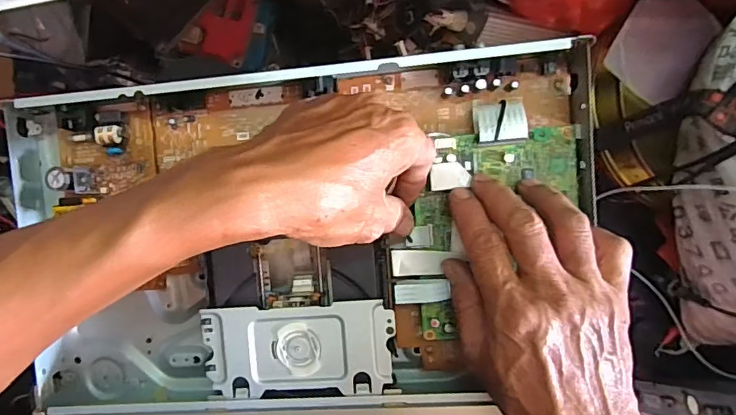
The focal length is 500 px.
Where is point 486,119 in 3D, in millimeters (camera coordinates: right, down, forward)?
(78, -59, 357)

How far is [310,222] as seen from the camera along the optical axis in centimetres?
24.9

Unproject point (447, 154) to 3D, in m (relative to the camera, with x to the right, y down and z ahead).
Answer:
(0.053, -0.036, 0.361)

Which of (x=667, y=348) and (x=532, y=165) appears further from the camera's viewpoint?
(x=667, y=348)

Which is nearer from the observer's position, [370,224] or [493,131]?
[370,224]

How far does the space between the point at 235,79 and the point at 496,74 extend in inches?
7.12

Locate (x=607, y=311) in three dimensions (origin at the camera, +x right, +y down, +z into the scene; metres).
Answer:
(0.137, 0.061, 0.306)

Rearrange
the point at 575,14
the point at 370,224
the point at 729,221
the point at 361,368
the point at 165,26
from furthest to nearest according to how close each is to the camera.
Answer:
the point at 165,26 → the point at 575,14 → the point at 729,221 → the point at 361,368 → the point at 370,224

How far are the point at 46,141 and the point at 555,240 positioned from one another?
0.39 meters

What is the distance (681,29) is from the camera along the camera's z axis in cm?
60.1

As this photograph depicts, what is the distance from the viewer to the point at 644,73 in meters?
0.59

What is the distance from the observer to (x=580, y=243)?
30.9 centimetres

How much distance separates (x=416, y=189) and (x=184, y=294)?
0.20 meters

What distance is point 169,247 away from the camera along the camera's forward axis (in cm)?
22.2

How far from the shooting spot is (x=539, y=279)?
30.3 cm

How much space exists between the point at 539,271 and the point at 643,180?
0.36 m

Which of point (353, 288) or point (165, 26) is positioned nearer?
point (353, 288)

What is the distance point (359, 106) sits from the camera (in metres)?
0.29

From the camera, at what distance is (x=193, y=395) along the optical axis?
1.242 feet

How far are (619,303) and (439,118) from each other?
0.17m

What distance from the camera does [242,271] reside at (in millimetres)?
348

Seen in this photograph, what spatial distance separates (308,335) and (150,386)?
5.96 inches

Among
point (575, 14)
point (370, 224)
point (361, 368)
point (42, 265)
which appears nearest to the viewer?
point (42, 265)
